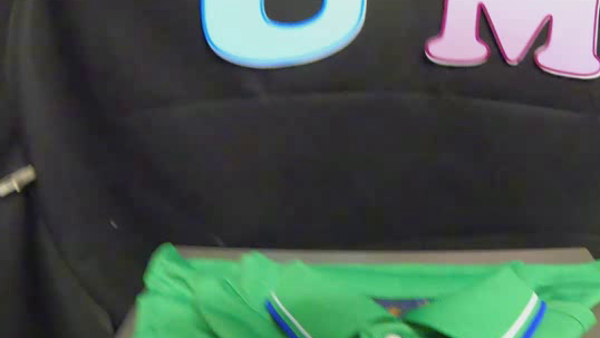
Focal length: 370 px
Question: Find the distance between the spot at pixel (502,164) and the camera.
Answer: approx. 0.675 m

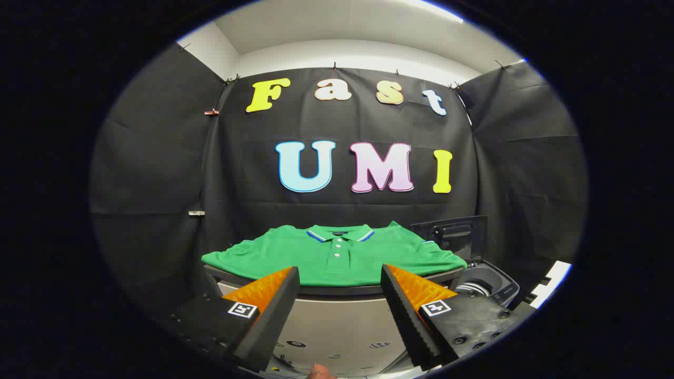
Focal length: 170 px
Question: Find the distance between the spot at pixel (293,197) and the camera.
Answer: approx. 0.882 m

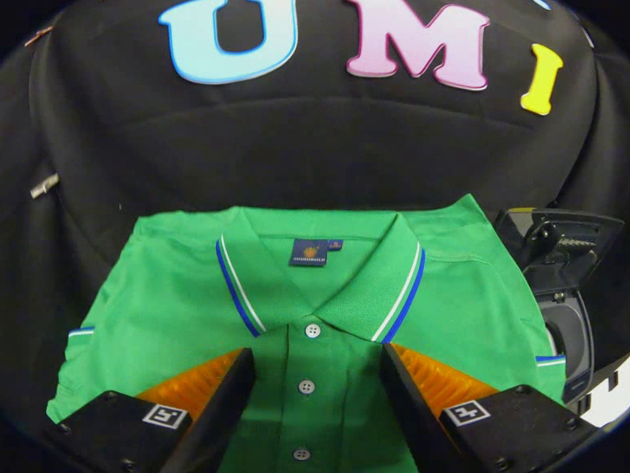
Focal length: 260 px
Question: Find the distance between the green polo shirt at (160,323) and the camera.
Answer: approx. 0.165 m

